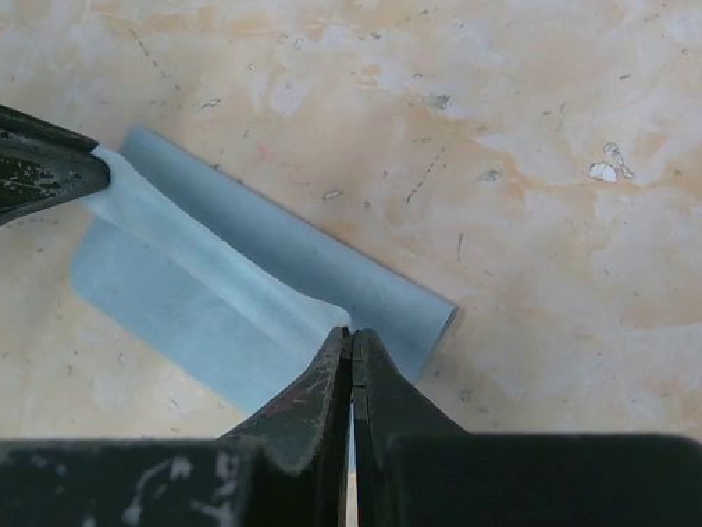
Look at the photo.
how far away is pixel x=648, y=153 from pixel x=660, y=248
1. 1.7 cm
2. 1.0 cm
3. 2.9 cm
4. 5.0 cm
3
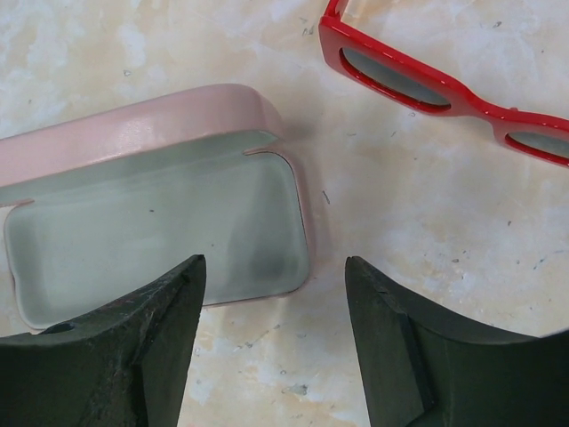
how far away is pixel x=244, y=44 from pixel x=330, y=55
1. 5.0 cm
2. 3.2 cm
1
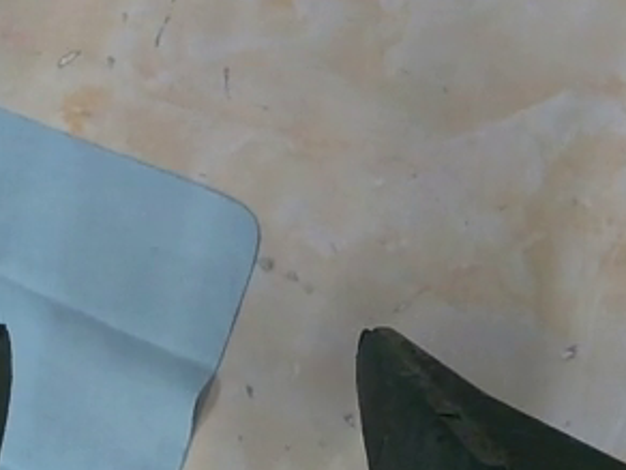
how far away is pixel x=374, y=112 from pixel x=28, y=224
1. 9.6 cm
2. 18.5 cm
1
